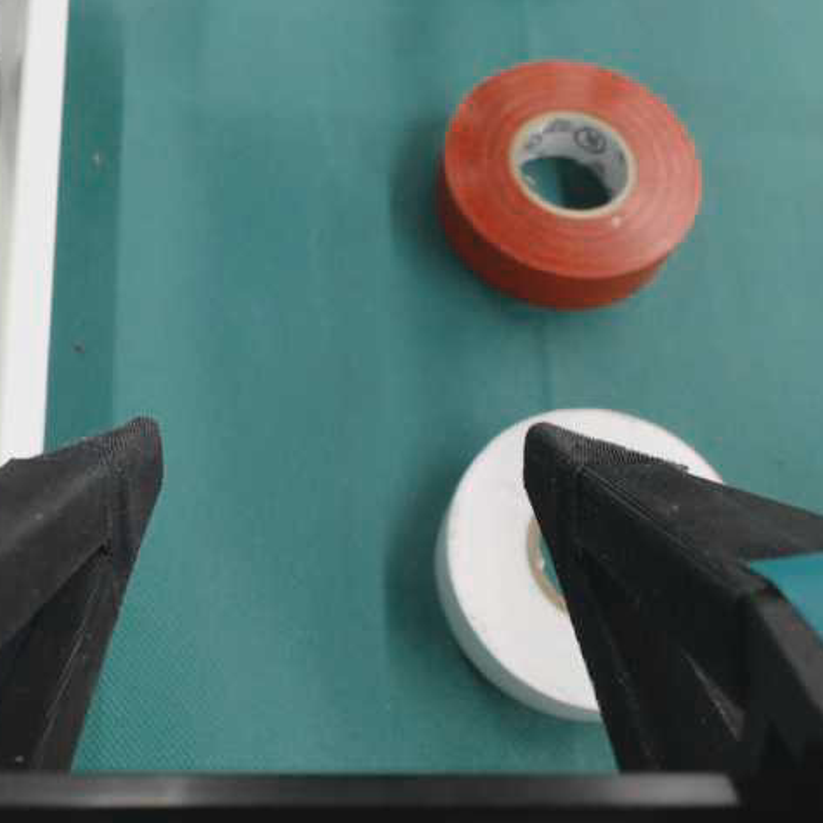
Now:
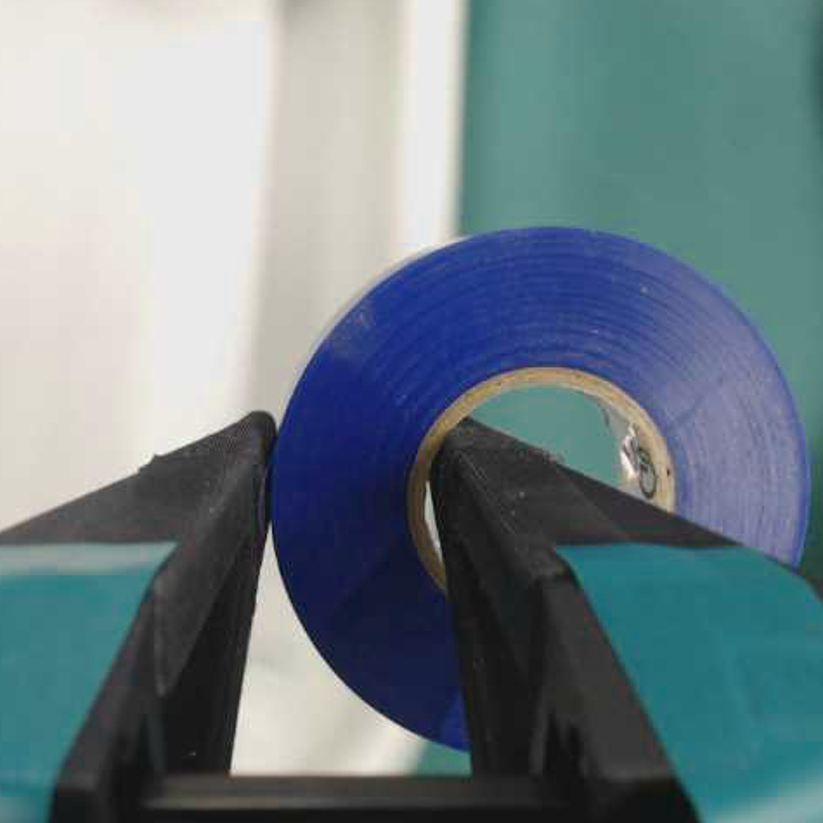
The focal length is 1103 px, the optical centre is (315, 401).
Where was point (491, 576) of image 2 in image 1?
on the gripper
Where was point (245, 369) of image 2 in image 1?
out of view
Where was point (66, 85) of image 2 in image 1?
out of view
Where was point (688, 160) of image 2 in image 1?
[289, 276]
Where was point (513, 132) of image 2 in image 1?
[140, 268]
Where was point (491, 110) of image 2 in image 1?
[120, 252]
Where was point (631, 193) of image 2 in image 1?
[243, 306]
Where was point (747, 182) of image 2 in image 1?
[340, 289]
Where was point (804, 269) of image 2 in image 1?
[394, 351]
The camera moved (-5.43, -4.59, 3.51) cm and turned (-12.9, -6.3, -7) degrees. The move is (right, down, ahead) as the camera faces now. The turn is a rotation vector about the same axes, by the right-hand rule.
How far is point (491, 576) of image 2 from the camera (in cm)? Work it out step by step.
Match in image 1: it moves with the camera, so can't triangulate
Depth by eye ≈ 10.0 cm
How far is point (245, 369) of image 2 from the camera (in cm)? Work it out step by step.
Match in image 1: out of view, so can't triangulate
Depth by eye ≈ 25.2 cm
